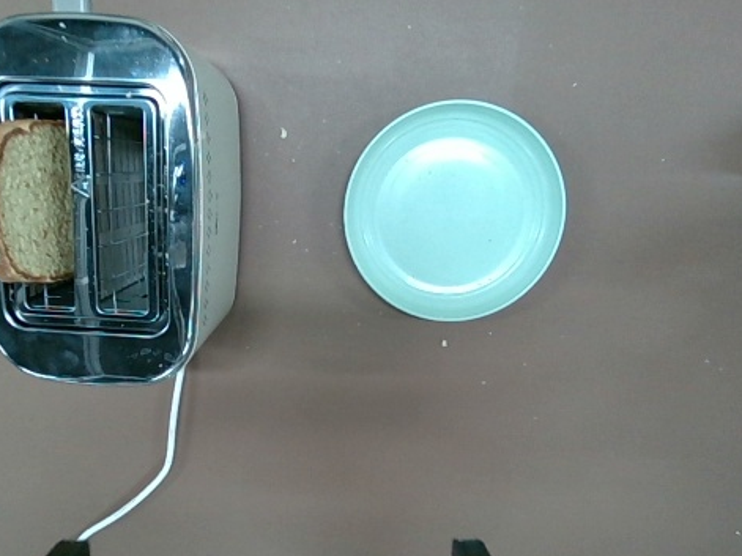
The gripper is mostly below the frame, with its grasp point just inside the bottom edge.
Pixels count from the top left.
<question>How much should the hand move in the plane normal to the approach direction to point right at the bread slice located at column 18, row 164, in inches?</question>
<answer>It's 6.8 inches left and 5.5 inches up in the gripper's frame.</answer>
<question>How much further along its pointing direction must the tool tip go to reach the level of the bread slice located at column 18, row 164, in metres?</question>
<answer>0.226 metres more.</answer>
